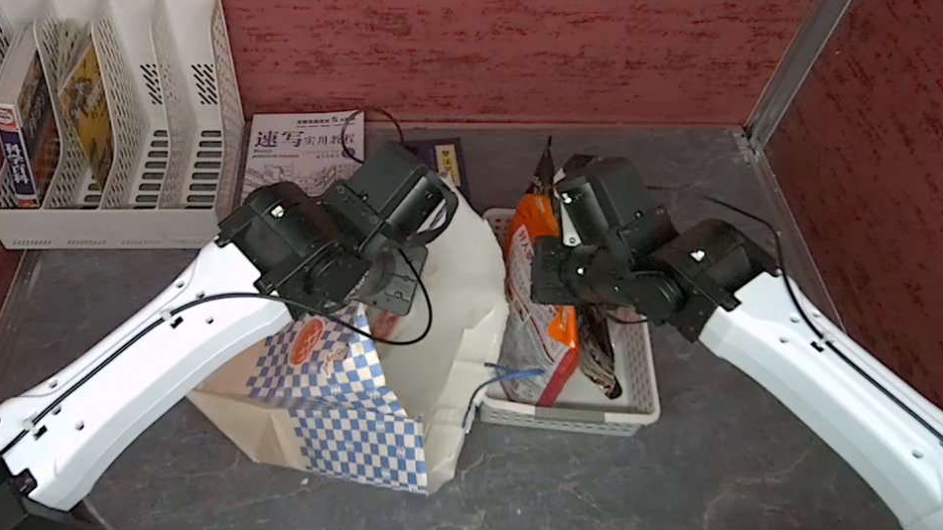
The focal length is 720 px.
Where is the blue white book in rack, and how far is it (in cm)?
(22, 98), 93.7 cm
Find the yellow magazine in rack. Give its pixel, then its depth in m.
(82, 95), 1.009 m
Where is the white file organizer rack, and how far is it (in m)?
(81, 80), 0.998 m
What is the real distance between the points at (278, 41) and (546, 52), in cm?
42.8
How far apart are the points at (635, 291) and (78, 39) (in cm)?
83.9
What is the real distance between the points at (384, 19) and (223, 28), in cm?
24.2
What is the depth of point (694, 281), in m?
0.509
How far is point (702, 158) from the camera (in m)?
1.198
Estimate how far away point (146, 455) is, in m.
0.880
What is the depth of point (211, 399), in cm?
80.3
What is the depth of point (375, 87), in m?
1.213
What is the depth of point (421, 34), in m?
1.124
